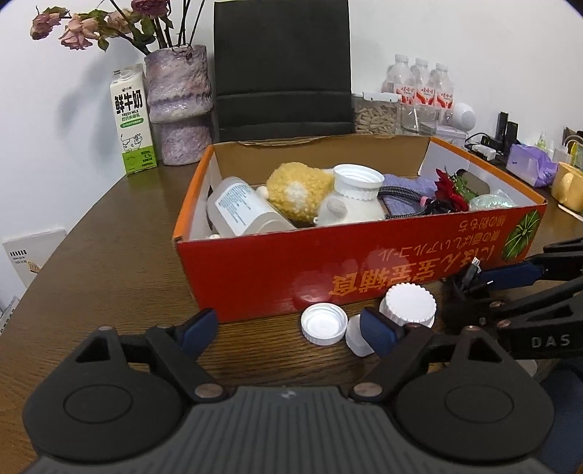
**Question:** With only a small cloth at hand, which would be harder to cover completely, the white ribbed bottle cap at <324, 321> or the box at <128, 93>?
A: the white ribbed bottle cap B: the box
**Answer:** B

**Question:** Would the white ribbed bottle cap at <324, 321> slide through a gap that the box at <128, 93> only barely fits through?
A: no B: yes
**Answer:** B

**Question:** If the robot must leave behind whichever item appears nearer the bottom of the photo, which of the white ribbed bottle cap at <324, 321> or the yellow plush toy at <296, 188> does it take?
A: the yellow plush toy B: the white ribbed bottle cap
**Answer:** A

